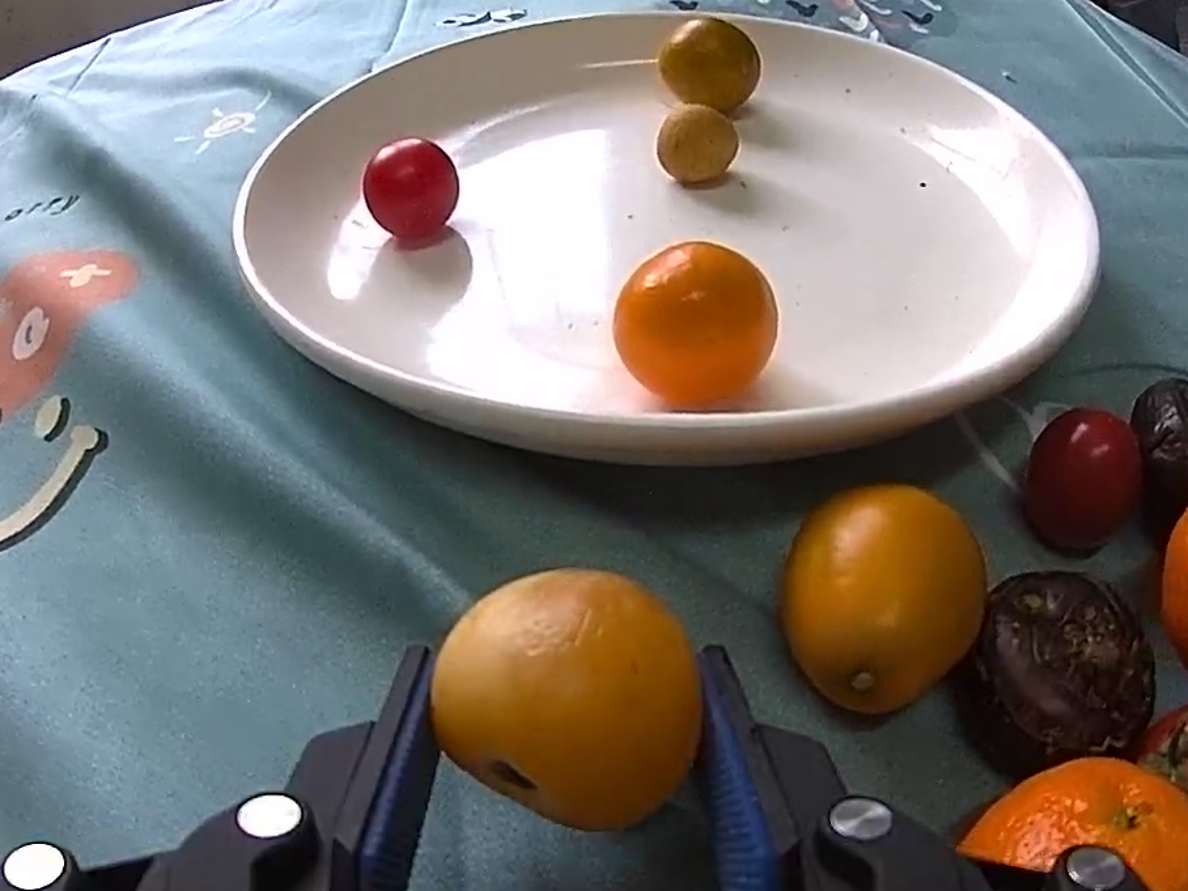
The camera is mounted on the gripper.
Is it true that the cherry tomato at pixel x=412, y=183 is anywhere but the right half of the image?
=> yes
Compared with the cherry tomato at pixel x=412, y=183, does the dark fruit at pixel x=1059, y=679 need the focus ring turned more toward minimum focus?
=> yes
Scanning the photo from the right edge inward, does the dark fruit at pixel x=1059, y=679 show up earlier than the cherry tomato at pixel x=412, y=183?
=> yes
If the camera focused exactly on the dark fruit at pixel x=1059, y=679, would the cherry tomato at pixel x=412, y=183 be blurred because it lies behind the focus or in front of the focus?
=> behind the focus
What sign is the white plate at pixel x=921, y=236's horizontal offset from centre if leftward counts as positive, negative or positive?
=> negative
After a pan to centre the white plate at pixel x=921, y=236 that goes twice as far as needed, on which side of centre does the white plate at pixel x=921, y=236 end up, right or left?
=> left
